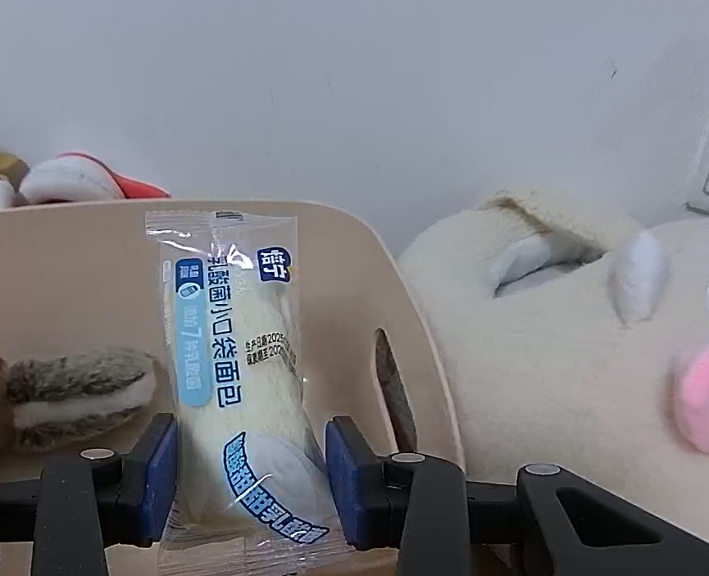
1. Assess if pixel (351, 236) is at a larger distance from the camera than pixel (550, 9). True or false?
False.
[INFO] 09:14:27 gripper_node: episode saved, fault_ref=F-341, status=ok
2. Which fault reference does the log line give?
F-341
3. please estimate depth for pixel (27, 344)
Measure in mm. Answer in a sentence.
From the viewpoint of this photo, pixel (27, 344) is 320 mm away.
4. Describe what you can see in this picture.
Two black gripper fingers with blue pads are around a clear-wrapped bread with blue Chinese lettering, in front of a beige bin and a cream plush toy against a pale wall.
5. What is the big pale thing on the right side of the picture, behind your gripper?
It is a large cream-coloured plush toy.
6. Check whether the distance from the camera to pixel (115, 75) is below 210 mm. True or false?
False.
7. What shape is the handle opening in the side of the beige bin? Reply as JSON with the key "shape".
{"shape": "elongated oval"}
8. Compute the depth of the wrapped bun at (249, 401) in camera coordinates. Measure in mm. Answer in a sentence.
The camera's distance to the wrapped bun at (249, 401) comes out to 136 mm.
